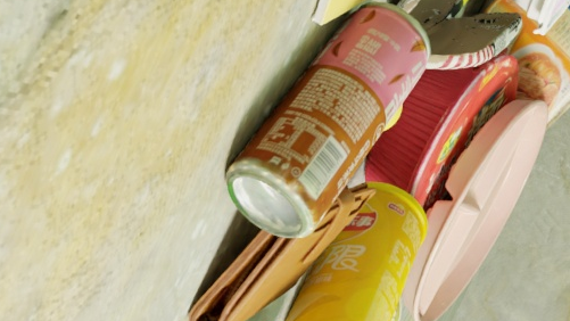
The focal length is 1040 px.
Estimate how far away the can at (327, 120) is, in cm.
59.8
